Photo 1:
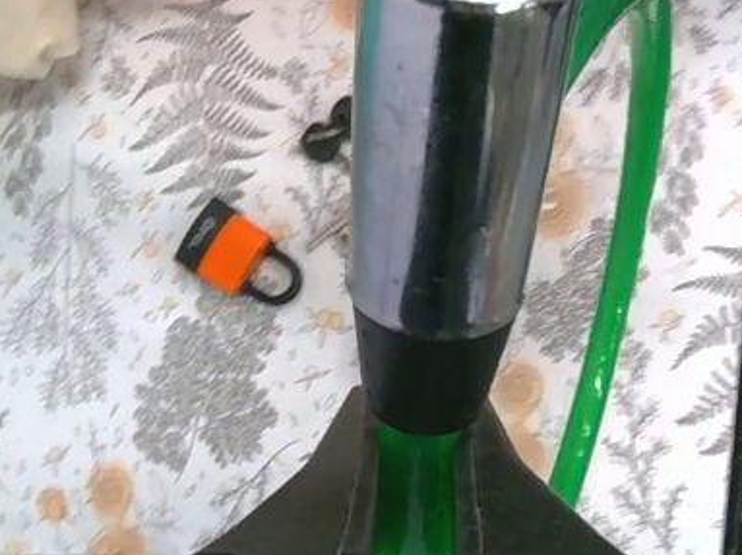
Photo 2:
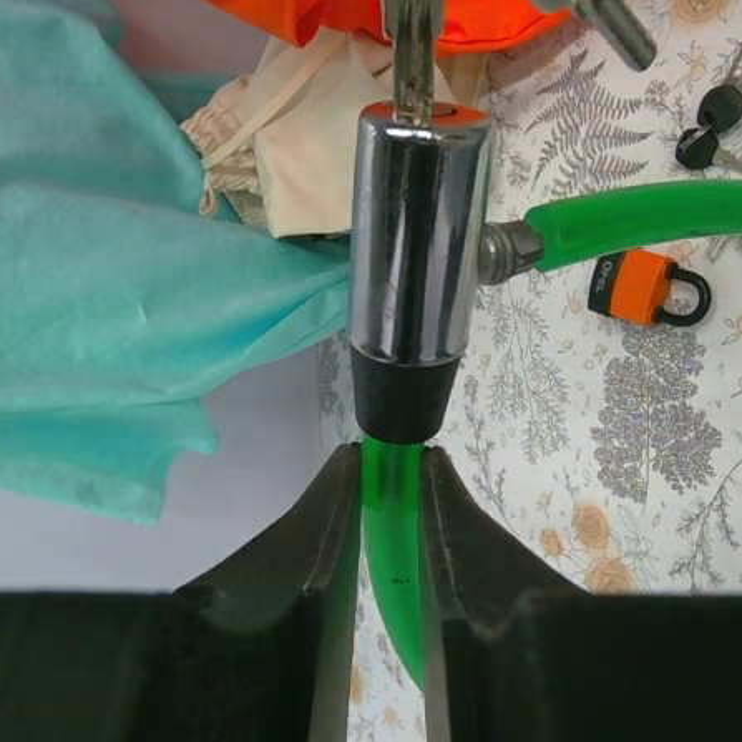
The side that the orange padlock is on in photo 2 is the right.
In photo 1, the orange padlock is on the left.
